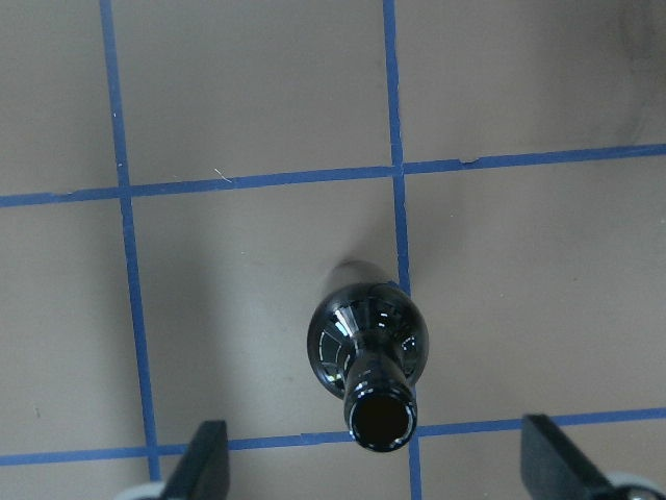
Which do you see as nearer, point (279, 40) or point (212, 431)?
point (212, 431)

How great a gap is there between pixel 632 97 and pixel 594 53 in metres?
0.050

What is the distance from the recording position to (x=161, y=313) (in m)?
0.433

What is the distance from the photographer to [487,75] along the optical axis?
1.358ft

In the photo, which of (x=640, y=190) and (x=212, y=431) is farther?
(x=640, y=190)

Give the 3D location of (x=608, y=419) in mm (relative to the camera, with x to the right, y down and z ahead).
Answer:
(248, 159, 441)

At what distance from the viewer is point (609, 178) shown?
0.421 metres

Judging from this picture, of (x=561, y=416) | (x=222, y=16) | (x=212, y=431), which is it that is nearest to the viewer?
(x=212, y=431)

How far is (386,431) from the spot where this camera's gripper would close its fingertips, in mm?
26

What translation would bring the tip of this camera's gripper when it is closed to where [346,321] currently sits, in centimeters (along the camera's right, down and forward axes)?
(-0.7, -1.9, 10.6)

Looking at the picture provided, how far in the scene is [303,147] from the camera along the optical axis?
0.420 meters

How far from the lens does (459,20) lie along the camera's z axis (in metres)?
0.410

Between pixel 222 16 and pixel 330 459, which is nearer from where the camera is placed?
pixel 222 16

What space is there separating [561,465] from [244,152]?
0.358 meters

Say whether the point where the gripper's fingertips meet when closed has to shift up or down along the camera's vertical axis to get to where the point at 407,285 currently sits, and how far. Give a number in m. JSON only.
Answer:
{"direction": "up", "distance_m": 0.025}

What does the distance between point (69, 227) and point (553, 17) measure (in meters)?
0.459

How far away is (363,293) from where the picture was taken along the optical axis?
10.93 inches

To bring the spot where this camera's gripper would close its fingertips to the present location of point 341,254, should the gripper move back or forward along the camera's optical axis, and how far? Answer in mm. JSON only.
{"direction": "forward", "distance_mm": 268}

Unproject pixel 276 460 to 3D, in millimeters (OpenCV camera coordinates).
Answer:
(-58, 198, 445)

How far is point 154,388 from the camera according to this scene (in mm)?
439

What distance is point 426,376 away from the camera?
43.7cm

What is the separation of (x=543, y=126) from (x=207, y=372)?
370mm

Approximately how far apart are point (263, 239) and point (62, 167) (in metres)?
0.187

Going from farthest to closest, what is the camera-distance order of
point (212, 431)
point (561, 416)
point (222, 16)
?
point (561, 416)
point (222, 16)
point (212, 431)

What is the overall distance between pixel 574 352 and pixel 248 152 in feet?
1.127

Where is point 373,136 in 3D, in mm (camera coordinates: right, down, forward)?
(29, -96, 419)

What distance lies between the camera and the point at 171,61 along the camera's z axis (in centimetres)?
41.4
